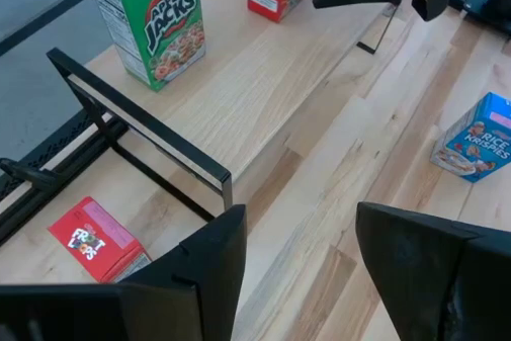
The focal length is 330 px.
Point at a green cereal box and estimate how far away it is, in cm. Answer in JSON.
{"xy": [150, 5], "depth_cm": 24.5}
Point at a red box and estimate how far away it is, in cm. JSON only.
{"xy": [104, 248], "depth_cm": 27.3}
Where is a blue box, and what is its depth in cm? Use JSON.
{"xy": [496, 133], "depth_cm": 39.4}
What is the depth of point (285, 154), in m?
0.475
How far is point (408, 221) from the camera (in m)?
0.080
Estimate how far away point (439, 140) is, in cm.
50.3
